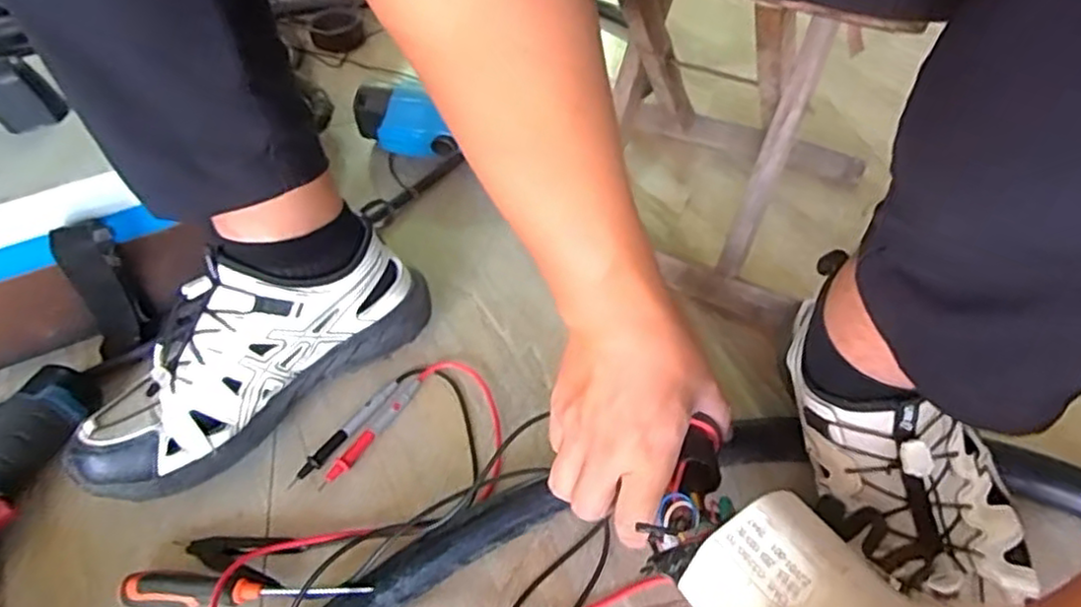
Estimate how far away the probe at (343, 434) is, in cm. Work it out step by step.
Endpoints: (288, 487), (396, 380)
Physical size ≈ 11.5 cm
Size in the image = √((396 - 288)² + (487 - 380)²) = 152 px
Focal length ≈ 700 px
Depth = focal length · physical size / size in the image = 700 · 11.5 / 152 = 53.0 cm
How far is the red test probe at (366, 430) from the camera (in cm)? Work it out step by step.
Endpoints: (420, 377), (323, 485)
Physical size ≈ 10.9 cm
Size in the image = √((420 - 323)² + (485 - 377)²) = 145 px
Depth = focal length · physical size / size in the image = 700 · 10.9 / 145 = 52.6 cm
